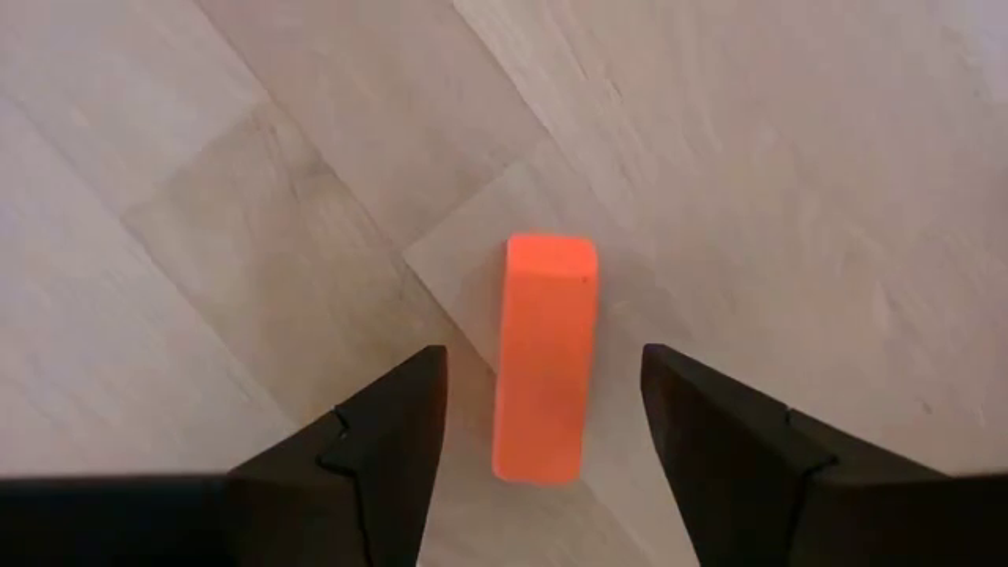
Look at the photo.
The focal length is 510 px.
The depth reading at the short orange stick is 117mm.
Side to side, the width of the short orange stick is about 22mm.
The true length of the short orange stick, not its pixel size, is 58mm.
